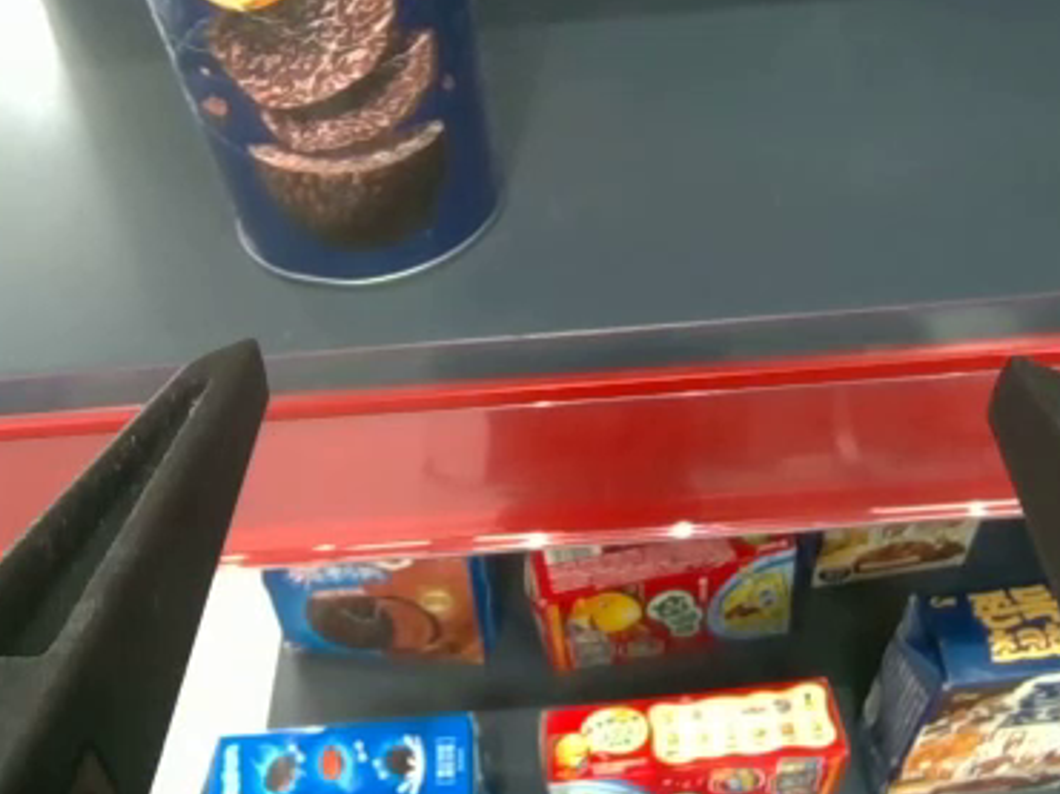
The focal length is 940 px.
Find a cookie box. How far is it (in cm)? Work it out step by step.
Position in the image: (703, 758)
Edges: (547, 779), (846, 744)
Size in pixels = sqrt((846 - 547)^2 + (779 - 744)^2) = 301 px
Real size ≈ 14.6 cm
Depth = focal length * real size / size in pixels = 940 * 14.6 / 301 = 45.6 cm
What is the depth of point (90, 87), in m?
0.28
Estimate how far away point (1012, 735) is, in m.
0.45
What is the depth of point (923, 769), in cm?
46.7
